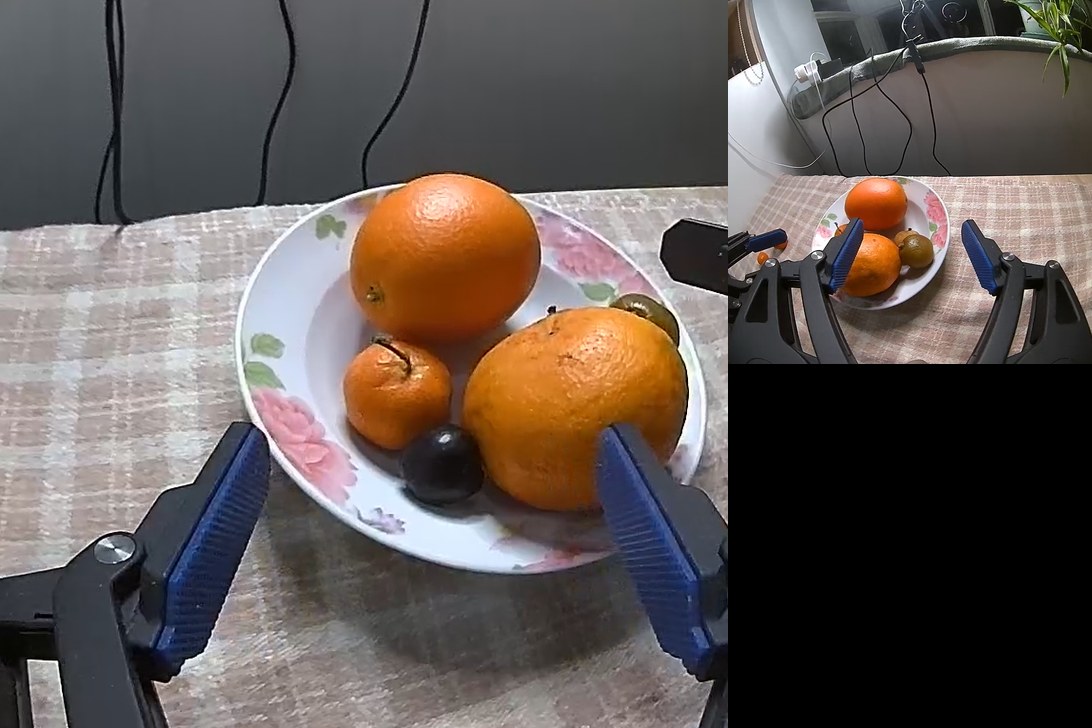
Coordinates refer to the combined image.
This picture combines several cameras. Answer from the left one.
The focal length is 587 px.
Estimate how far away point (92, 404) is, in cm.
19.1
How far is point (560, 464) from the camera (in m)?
0.155
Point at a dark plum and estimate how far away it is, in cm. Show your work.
Position in the image: (442, 466)
Endpoints: (402, 489), (480, 450)
Span in the image = sqrt((480 - 402)^2 + (489 - 450)^2) = 87 px
Actual span: about 2.7 cm
Distance = focal length * actual span / span in the image = 587 * 2.7 / 87 = 18.2 cm
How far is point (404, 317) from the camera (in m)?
0.202
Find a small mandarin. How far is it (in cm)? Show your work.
Position in the image: (398, 393)
Endpoints: (342, 388), (452, 402)
Span in the image = sqrt((452 - 342)^2 + (402 - 388)^2) = 111 px
Actual span: about 3.7 cm
Distance = focal length * actual span / span in the image = 587 * 3.7 / 111 = 19.6 cm
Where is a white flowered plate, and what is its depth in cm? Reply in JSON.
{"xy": [293, 332], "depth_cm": 21.0}
